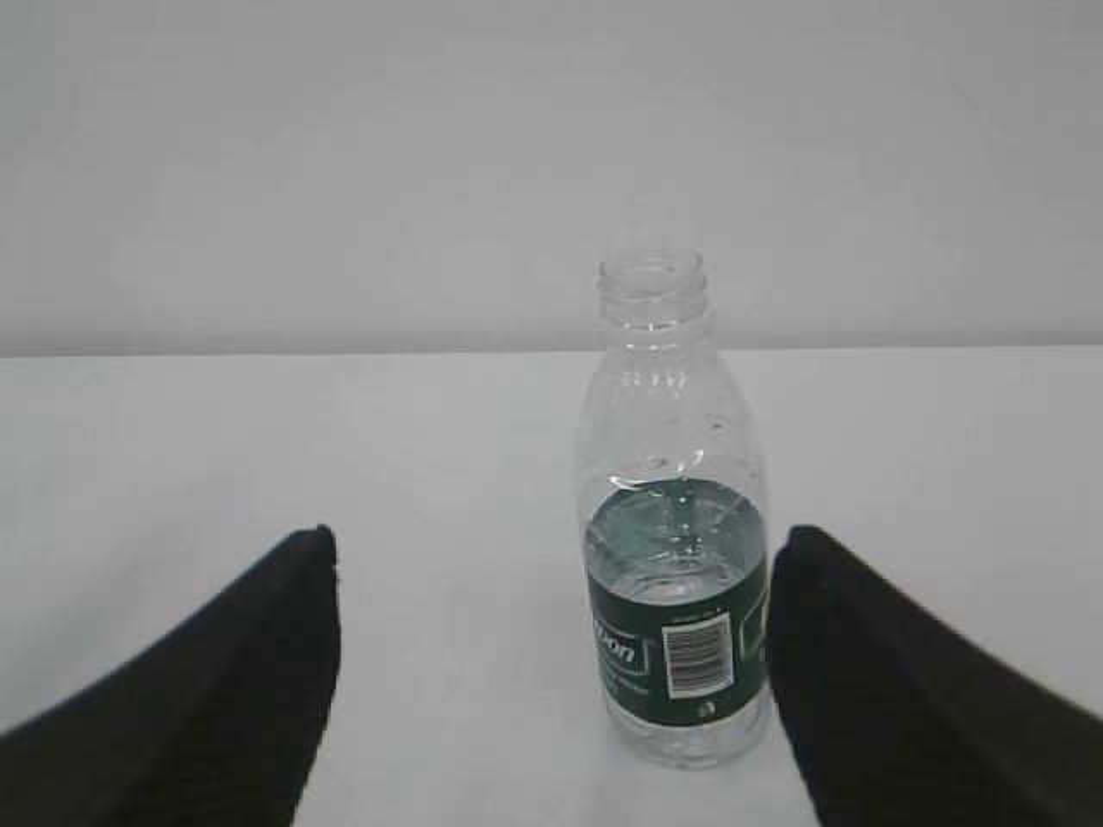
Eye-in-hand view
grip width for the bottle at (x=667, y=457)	5.7 cm.
